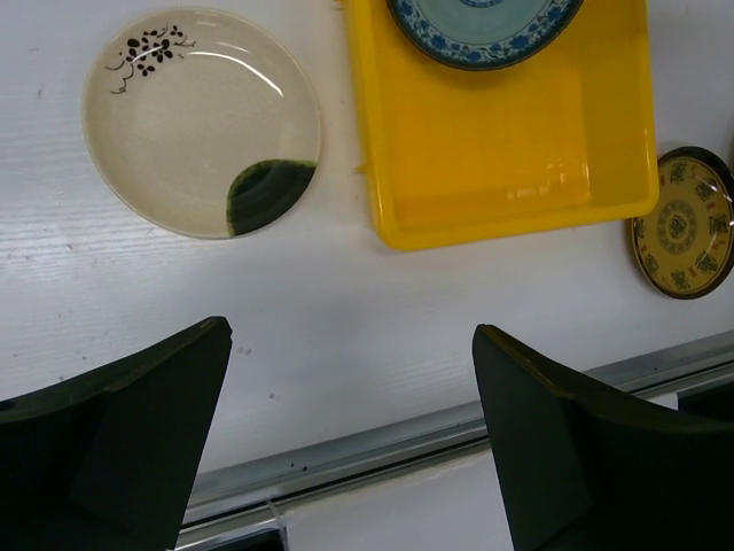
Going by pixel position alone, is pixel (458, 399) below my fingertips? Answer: yes
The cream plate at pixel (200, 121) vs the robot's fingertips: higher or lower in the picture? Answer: higher
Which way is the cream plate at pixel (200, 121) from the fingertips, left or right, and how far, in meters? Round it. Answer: left 0.11 m
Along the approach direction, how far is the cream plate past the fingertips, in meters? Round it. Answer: about 0.20 m
